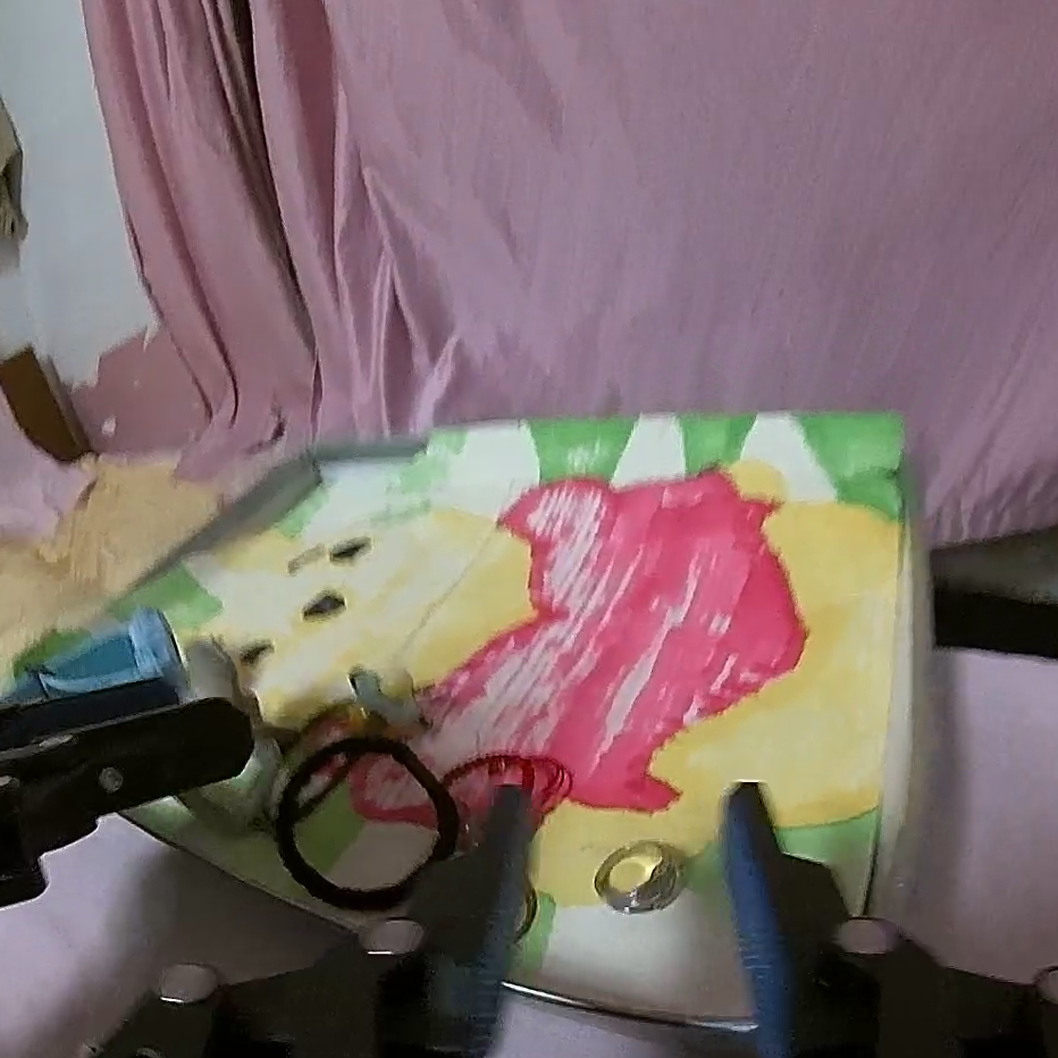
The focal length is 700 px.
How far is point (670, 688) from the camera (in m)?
0.227
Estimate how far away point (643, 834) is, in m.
0.181
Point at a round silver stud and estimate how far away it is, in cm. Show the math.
Location: (639, 873)
Opposite edges: (595, 877), (685, 877)
Span in the image = 685 - 595 = 90 px
Actual span: about 2.3 cm
Depth = focal length * actual span / span in the image = 700 * 2.3 / 90 = 17.9 cm
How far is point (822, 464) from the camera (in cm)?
28.2
